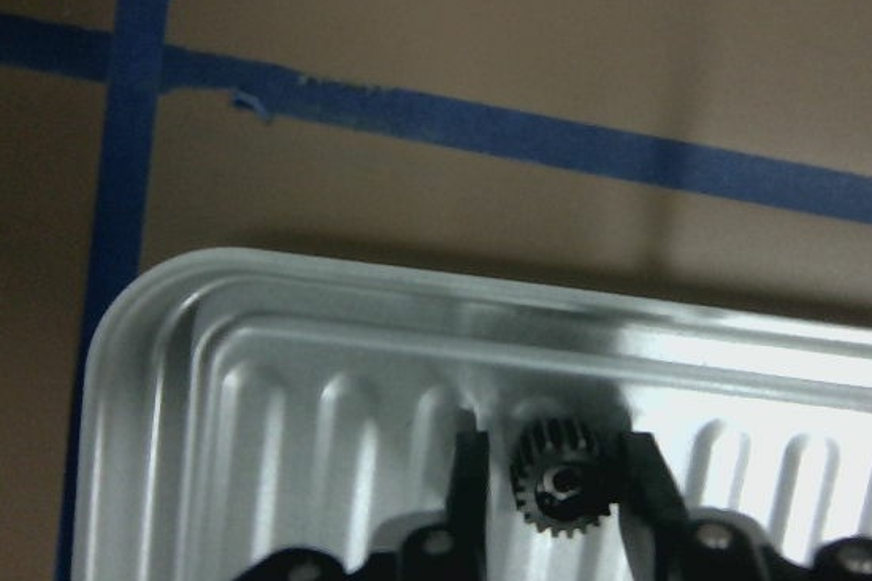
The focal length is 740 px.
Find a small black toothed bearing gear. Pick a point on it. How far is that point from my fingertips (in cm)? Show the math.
Where the fingertips would meet: pixel (552, 478), depth ≈ 16.0 cm
Small black toothed bearing gear: pixel (560, 475), depth ≈ 14.8 cm
Forward = object depth - fingertip depth = 14.8 - 16.0 = -1.2 cm
Right of the fingertips ≈ 0.1 cm
Down from the fingertips ≈ -0.5 cm
Straight-line distance = √(forward² + right² + down²) = √((-1.2)² + 0.1² + (-0.5)²) = 1.3 cm
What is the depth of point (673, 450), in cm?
15.9
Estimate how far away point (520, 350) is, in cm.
15.5
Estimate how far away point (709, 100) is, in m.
0.15
